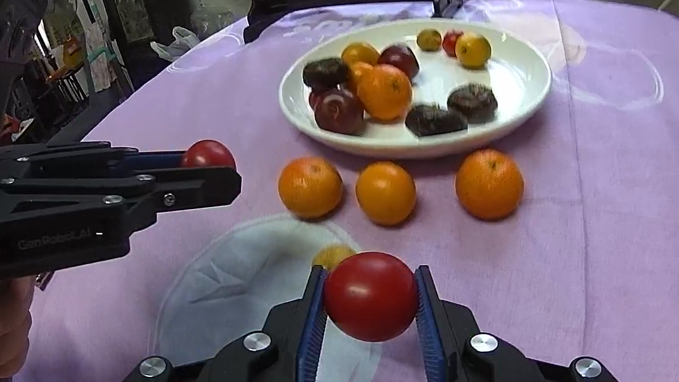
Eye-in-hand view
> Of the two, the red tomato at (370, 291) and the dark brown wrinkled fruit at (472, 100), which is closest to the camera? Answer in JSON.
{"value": "red tomato"}
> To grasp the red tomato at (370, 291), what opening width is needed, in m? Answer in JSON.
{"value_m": 0.029}
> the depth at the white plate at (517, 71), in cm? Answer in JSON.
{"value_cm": 31.5}
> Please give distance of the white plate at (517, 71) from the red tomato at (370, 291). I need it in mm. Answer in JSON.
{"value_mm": 295}
